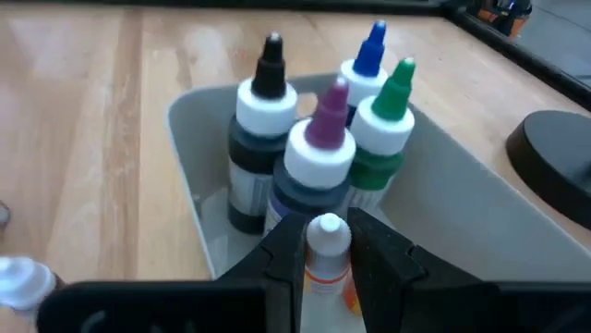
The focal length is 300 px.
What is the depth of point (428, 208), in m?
0.185
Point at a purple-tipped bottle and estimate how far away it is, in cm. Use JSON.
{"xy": [310, 180], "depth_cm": 11.7}
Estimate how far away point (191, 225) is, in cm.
19.4
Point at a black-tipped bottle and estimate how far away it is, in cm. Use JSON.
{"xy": [261, 123], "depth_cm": 13.8}
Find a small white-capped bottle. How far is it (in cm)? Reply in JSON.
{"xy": [329, 231], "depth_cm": 9.0}
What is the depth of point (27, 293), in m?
0.123
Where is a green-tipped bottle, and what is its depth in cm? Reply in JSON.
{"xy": [382, 125], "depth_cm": 13.2}
